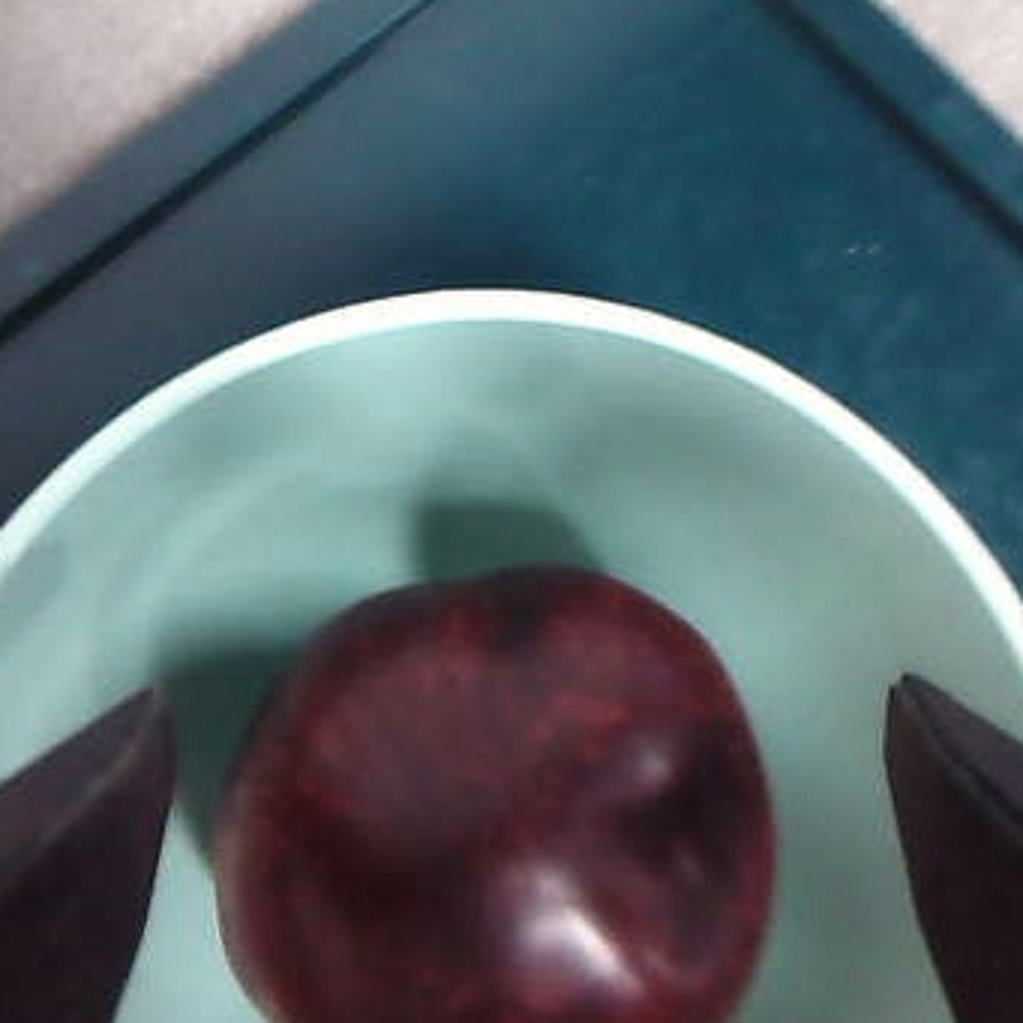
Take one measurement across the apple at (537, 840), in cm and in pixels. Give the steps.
Actual span ~ 6.0 cm
Opposite edges: (214, 840), (775, 840)
Span in the image = 775 - 214 = 561 px
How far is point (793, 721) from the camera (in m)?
0.174
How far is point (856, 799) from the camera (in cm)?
16.6
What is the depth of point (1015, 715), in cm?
14.7
